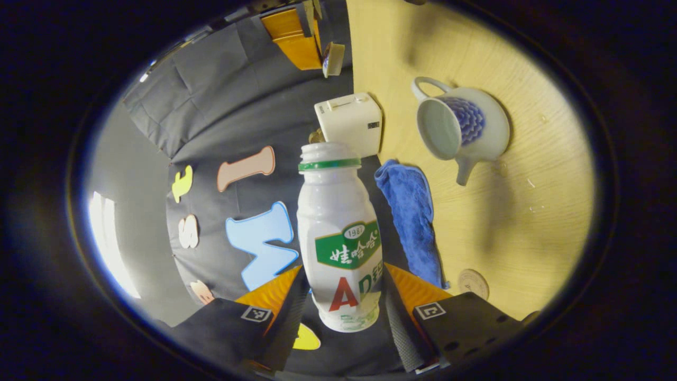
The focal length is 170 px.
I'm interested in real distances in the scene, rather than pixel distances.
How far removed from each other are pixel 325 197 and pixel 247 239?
2.286ft

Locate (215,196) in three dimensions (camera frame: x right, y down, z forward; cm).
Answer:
(-63.8, 1.5, 70.6)

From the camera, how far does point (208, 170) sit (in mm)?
756

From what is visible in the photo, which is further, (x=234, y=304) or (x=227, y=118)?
(x=227, y=118)

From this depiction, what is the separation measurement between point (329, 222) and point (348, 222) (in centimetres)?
1.0

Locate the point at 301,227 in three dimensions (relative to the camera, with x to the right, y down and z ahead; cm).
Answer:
(-2.1, 2.2, 9.4)

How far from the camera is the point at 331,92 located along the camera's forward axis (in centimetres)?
67.8

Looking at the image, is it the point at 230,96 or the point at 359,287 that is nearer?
the point at 359,287

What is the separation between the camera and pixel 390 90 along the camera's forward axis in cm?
28.2

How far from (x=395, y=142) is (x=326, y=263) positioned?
1.271 feet

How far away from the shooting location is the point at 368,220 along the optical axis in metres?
0.10

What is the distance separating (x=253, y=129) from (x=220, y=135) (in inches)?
10.39

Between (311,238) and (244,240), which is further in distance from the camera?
(244,240)

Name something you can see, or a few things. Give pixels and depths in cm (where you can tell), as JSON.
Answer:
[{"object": "desk", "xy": [529, 222]}, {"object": "white plastic water bottle", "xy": [340, 237]}, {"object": "small round brown coaster", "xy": [473, 284]}, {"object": "white toaster", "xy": [349, 123], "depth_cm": 38.2}, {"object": "crumpled blue cloth", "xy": [410, 211], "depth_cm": 38.6}]

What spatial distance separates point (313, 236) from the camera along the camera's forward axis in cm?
9.0

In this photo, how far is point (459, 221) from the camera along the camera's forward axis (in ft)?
0.75

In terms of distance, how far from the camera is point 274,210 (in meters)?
0.62

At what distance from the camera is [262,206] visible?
0.64 meters
